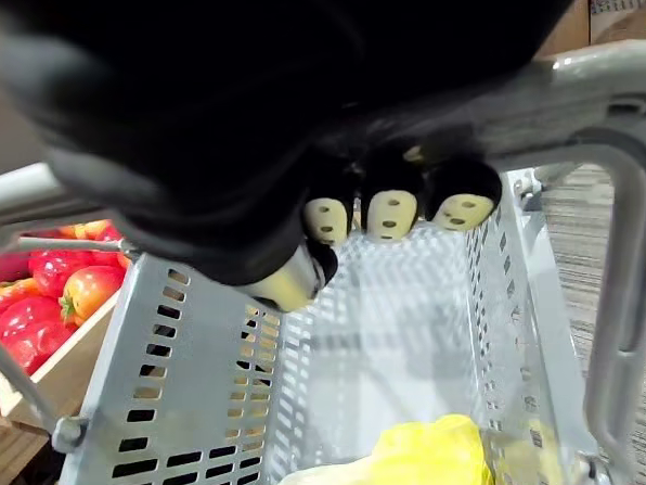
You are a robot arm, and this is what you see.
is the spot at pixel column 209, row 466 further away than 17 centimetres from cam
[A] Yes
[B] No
[A]

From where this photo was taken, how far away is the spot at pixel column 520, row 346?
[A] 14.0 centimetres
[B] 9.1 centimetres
[A]

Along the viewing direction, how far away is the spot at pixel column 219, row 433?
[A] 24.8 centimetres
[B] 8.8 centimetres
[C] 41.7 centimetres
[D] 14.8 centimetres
[A]

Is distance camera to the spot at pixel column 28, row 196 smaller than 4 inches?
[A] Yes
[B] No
[A]

